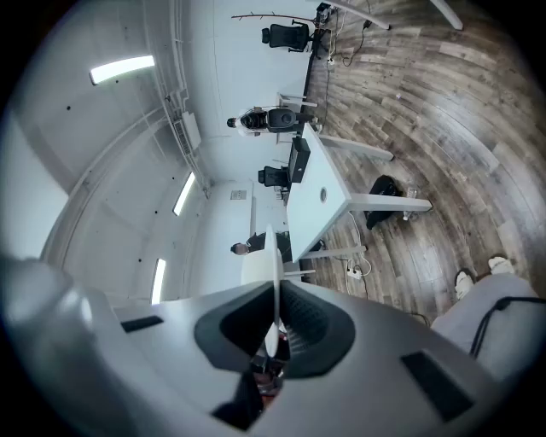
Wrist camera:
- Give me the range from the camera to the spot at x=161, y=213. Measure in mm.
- 2262 millimetres
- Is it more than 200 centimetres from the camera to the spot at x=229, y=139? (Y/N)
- Y
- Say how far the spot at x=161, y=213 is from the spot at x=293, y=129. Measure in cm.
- 311.6 centimetres
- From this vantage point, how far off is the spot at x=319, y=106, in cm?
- 186.7 centimetres
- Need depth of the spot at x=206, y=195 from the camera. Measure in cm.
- 388.5 centimetres
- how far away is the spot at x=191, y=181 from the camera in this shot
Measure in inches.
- 104.5 inches
